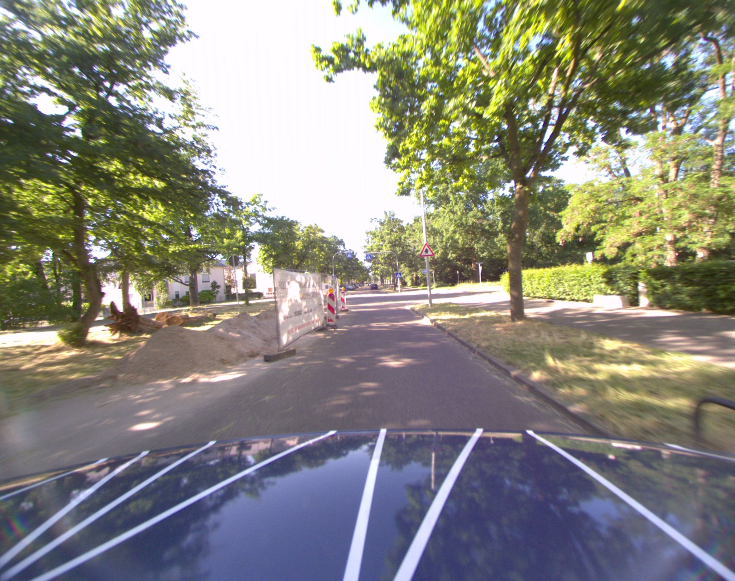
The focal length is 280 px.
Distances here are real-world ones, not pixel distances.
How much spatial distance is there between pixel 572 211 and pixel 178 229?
22.9 m

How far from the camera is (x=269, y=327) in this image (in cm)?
962

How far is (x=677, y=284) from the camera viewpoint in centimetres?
739

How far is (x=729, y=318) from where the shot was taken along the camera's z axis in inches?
257

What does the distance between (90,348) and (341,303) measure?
10.3 m

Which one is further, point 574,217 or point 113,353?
point 574,217

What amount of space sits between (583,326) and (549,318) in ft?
5.15

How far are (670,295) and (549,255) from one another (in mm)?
43229

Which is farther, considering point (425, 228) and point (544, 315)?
point (425, 228)

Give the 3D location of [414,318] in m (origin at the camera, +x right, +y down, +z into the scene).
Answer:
(2.19, 1.29, 13.12)

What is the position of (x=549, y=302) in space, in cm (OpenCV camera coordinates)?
(879, 56, 1318)

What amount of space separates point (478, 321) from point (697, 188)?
48.6ft

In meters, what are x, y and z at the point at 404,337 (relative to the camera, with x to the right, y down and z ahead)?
(1.14, 1.44, 8.65)

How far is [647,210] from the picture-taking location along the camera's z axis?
48.7 ft

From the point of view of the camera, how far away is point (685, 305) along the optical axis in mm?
7194

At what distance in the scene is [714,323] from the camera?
20.6ft

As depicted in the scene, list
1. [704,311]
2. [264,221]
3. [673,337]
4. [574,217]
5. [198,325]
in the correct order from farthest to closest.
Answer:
[264,221]
[574,217]
[198,325]
[704,311]
[673,337]

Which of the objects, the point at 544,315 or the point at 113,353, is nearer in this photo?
the point at 113,353

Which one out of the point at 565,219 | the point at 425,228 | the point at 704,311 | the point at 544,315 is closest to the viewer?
the point at 704,311

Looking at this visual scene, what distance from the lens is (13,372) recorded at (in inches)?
289

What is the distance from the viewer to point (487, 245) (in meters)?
35.7

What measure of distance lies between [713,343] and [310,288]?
8940 millimetres

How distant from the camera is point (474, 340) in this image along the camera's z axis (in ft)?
22.4
